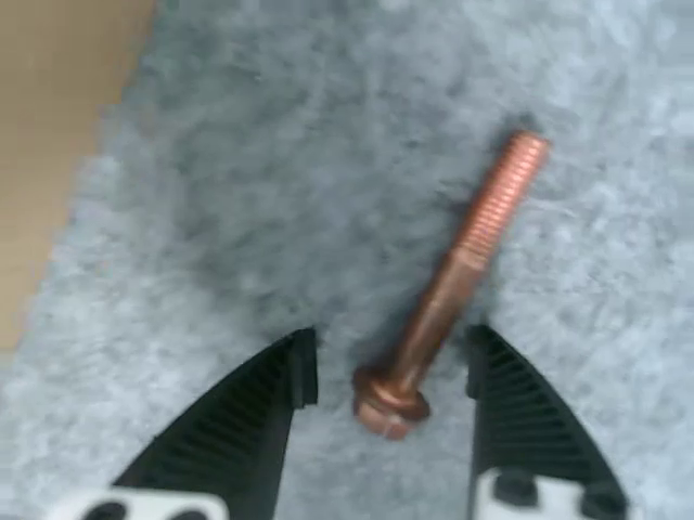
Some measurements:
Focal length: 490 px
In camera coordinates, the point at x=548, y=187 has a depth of 0.112 metres.
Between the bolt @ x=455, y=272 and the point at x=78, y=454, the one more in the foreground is the bolt @ x=455, y=272.
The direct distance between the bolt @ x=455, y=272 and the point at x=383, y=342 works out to 0.028 metres.
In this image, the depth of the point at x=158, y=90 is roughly 0.108 metres.
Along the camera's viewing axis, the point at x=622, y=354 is 0.125 metres out.
